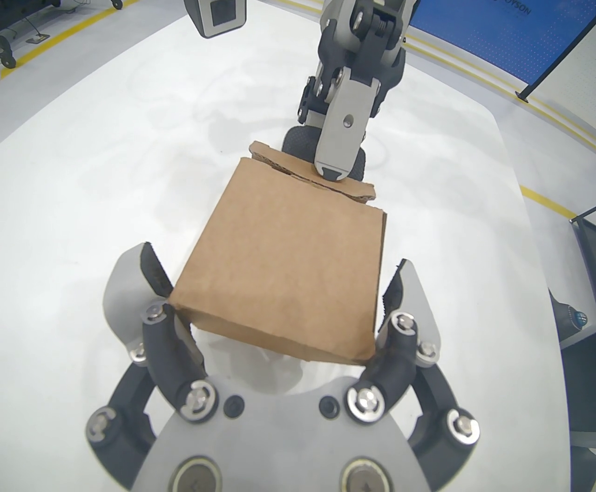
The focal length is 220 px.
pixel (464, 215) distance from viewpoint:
0.261 meters
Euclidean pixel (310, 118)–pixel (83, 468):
0.242 meters
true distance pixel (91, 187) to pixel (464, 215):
0.385 meters
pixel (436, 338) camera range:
0.081 meters
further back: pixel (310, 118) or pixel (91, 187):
pixel (91, 187)
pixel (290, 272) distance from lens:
0.099 meters
